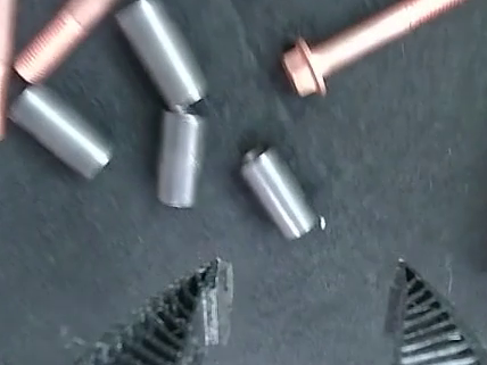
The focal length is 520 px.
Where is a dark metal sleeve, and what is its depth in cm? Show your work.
Position in the image: (41, 113)
Opposite edges: (47, 149), (77, 113)
Size in the image = √((77 − 47)² + (149 − 113)²) = 47 px
Real size ≈ 1.8 cm
Depth = focal length × real size ÷ size in the image = 520 × 1.8 ÷ 47 = 19.9 cm
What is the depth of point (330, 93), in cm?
21.2
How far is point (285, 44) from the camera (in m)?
0.205
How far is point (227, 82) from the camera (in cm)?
20.8
